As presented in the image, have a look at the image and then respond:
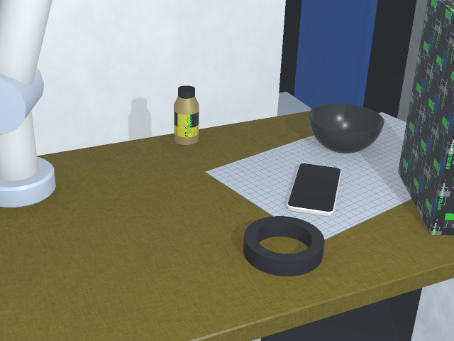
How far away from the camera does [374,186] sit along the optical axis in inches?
42.16

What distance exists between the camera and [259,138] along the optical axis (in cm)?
121.8

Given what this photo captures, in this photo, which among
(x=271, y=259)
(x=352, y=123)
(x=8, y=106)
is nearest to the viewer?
(x=271, y=259)

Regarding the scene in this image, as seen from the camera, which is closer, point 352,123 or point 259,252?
point 259,252

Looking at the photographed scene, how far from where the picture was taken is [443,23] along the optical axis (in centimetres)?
91.2

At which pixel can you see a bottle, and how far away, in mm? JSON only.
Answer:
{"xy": [186, 116], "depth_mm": 1160}

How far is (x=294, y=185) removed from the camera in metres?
1.049

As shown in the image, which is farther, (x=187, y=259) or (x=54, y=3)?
(x=54, y=3)

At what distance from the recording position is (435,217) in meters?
0.934

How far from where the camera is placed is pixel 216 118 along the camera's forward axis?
1562 millimetres

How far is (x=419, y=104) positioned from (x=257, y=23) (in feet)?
1.922

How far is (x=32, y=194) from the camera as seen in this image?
976mm

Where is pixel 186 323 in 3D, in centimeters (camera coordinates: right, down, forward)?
(-4.7, 17.7, 76.8)

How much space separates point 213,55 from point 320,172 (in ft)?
1.673

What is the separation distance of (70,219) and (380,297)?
17.56 inches

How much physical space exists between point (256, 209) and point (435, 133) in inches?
11.04

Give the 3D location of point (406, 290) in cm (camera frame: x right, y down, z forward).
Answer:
(23.7, 15.8, 87.4)

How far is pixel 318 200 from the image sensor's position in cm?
100.9
